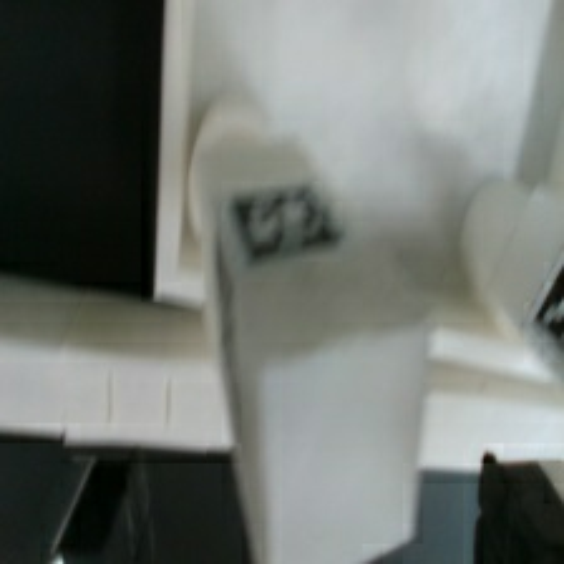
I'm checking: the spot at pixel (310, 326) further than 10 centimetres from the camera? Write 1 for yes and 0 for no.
0

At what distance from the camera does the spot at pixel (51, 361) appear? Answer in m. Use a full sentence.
The depth of the spot at pixel (51, 361) is 0.130 metres.

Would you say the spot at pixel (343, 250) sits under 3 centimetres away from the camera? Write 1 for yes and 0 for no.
0

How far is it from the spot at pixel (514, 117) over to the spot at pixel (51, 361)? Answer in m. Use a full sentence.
Measured in 3D, the distance from the spot at pixel (514, 117) to the spot at pixel (51, 361) is 0.183 metres.

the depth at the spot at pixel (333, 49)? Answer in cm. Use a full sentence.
Along the camera's viewing axis, the spot at pixel (333, 49) is 15.0 centimetres out.

